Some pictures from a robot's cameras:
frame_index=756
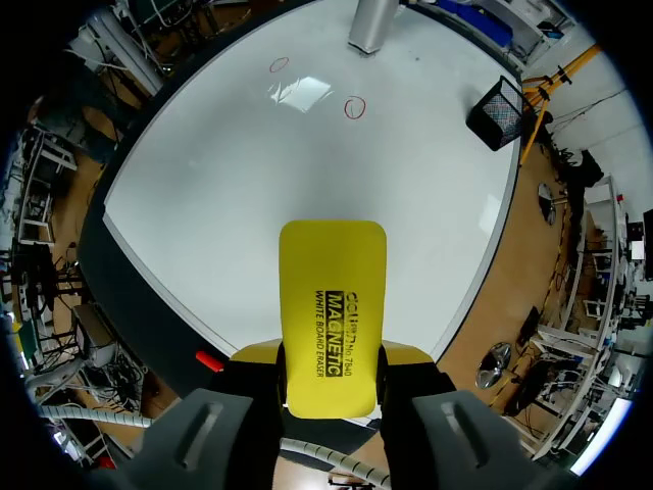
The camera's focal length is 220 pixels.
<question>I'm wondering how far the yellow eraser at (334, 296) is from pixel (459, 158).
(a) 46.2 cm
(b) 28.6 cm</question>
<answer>(b)</answer>
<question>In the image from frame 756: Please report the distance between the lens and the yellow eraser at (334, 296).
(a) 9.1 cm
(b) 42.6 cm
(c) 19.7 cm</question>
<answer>(a)</answer>
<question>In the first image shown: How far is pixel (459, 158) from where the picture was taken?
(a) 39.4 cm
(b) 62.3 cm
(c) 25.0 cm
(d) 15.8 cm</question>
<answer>(c)</answer>
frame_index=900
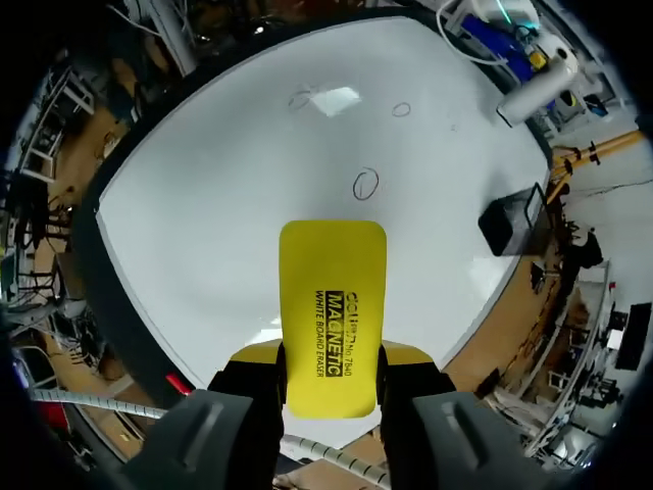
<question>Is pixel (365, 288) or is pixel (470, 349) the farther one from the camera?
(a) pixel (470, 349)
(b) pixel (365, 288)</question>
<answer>(a)</answer>
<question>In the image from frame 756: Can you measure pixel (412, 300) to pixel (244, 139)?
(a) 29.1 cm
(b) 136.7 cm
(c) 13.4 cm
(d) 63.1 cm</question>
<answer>(a)</answer>
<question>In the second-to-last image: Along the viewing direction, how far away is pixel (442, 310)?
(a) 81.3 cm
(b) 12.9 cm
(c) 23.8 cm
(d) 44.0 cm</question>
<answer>(c)</answer>
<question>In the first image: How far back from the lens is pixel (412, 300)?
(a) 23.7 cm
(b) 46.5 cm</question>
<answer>(a)</answer>
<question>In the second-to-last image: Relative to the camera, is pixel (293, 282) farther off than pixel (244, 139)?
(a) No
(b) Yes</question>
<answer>(a)</answer>
